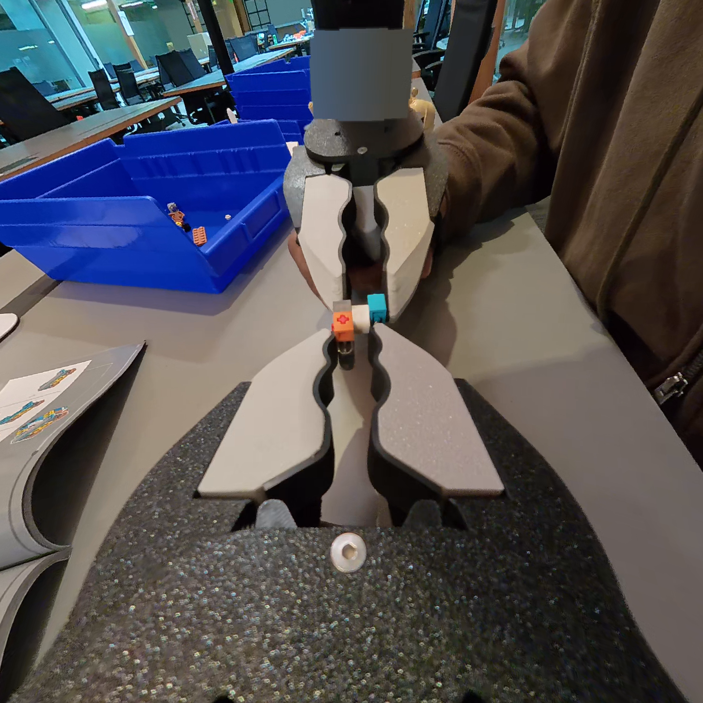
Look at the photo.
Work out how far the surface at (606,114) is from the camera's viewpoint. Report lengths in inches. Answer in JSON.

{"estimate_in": 8.2}

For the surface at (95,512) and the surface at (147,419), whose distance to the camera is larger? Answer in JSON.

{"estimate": "surface at (147,419)"}

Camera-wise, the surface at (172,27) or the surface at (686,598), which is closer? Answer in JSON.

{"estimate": "surface at (686,598)"}

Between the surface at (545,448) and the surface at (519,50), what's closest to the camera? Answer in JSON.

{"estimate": "surface at (545,448)"}

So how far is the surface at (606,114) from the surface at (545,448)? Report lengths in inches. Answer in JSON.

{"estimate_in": 9.3}

